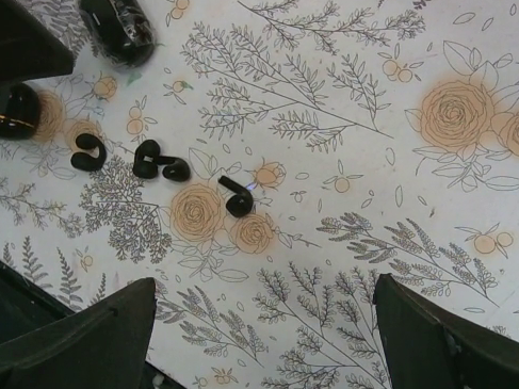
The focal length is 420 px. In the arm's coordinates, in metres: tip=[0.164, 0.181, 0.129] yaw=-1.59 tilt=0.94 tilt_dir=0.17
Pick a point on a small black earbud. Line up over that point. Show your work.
Small black earbud: pixel (241, 203)
Spot straight below the gripper: (314, 272)
Offset right in the picture ≈ -0.045 m
Offset up in the picture ≈ 0.044 m
Picture right, in the arm's axes = (cos(yaw), sin(yaw)) = (cos(-1.59), sin(-1.59)) = (-0.019, -1.000)
Picture up, in the arm's axes = (-sin(yaw), cos(yaw)) = (1.000, -0.019)
Move = offset right × picture right + offset up × picture up = -0.045 × (-0.019, -1.000) + 0.044 × (1.000, -0.019) = (0.045, 0.044) m
New position = tip + move = (0.164, 0.181) + (0.045, 0.044) = (0.209, 0.225) m
Distance to move = √(0.045² + 0.044²) = 0.063 m
Lined up before the move (within 0.02 m)? 0.063 ≥ 0.02, so no
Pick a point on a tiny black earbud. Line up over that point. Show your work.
Tiny black earbud: pixel (146, 155)
Spot straight below the gripper: (314, 272)
Offset right in the picture ≈ -0.113 m
Offset up in the picture ≈ 0.078 m
Picture right, in the arm's axes = (cos(yaw), sin(yaw)) = (cos(-1.59), sin(-1.59)) = (-0.019, -1.000)
Picture up, in the arm's axes = (-sin(yaw), cos(yaw)) = (1.000, -0.019)
Move = offset right × picture right + offset up × picture up = -0.113 × (-0.019, -1.000) + 0.078 × (1.000, -0.019) = (0.080, 0.112) m
New position = tip + move = (0.164, 0.181) + (0.080, 0.112) = (0.244, 0.293) m
Distance to move = √(0.080² + 0.112²) = 0.138 m
Lined up before the move (within 0.02 m)? 0.138 ≥ 0.02, so no
